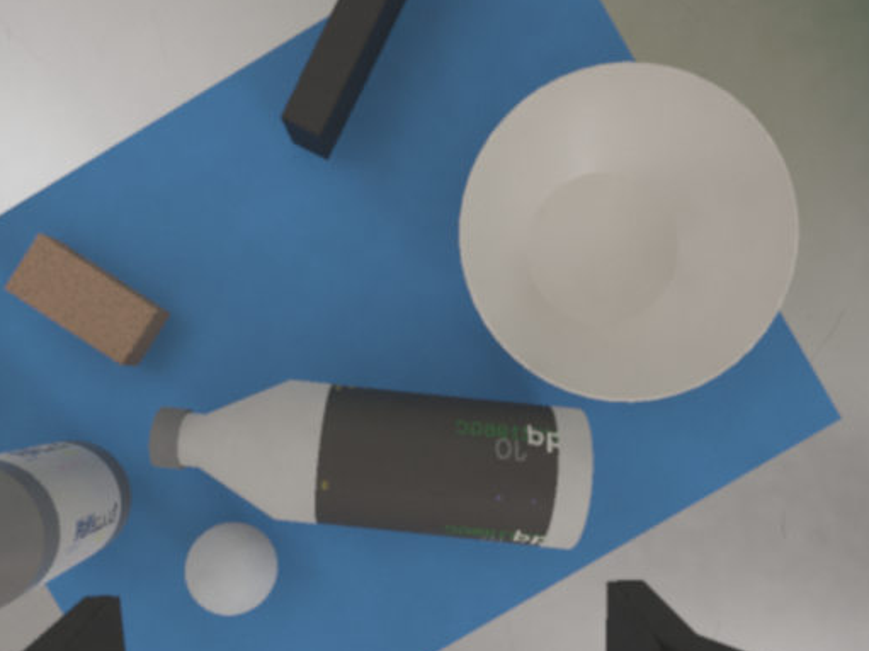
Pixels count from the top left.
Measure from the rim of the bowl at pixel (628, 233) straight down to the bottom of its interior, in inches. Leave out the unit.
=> 1.6
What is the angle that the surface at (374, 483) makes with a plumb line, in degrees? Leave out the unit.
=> 78
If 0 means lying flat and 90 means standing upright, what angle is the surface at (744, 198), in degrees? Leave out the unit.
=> 48
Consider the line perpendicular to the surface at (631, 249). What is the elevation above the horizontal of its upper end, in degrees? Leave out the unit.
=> 90
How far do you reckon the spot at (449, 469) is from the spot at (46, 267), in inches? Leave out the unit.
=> 9.0
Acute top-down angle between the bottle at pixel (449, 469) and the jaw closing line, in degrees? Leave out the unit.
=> 8
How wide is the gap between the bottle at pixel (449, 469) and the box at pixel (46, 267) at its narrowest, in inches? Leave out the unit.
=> 1.3
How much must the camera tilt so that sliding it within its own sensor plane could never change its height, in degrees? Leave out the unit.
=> 5
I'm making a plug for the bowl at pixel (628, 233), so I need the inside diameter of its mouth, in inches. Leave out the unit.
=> 6.2
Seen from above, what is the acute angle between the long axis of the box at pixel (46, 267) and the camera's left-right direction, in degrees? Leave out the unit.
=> 33
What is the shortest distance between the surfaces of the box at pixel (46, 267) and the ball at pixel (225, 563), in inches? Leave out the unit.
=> 3.8
